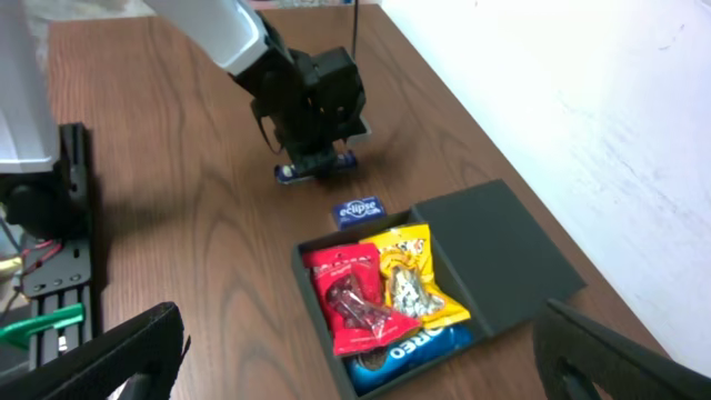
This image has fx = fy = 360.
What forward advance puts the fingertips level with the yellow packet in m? 0.298
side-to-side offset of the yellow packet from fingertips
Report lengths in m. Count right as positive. +0.080
